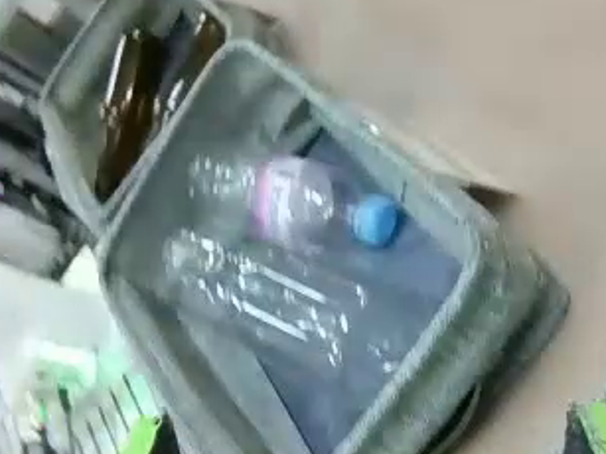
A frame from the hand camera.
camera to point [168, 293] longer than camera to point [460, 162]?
Yes.
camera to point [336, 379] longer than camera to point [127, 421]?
No.
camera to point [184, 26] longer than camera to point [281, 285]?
Yes.
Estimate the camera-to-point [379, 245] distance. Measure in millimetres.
475 millimetres.
